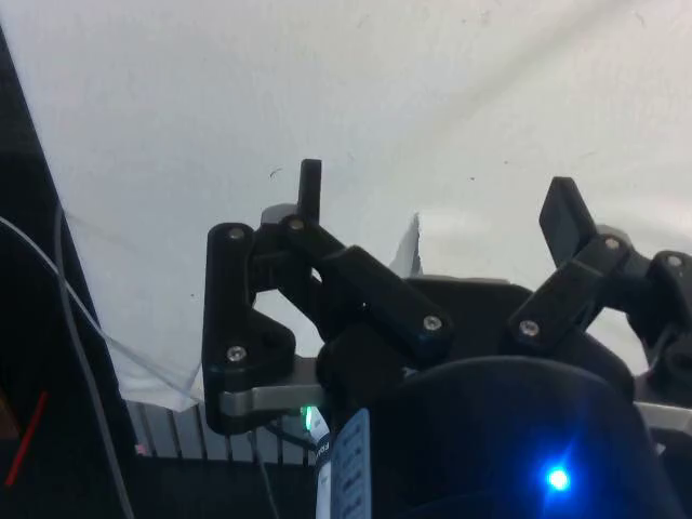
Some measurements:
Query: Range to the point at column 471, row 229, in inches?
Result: Approx. 27.6 in
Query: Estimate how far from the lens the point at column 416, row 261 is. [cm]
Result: Approx. 71.8 cm
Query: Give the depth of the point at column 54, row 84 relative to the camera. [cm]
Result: Approx. 59.8 cm
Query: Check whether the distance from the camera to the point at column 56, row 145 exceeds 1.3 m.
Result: Nope
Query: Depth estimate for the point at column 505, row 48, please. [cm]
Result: Approx. 55.7 cm
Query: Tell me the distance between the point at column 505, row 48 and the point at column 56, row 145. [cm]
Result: Approx. 42.9 cm
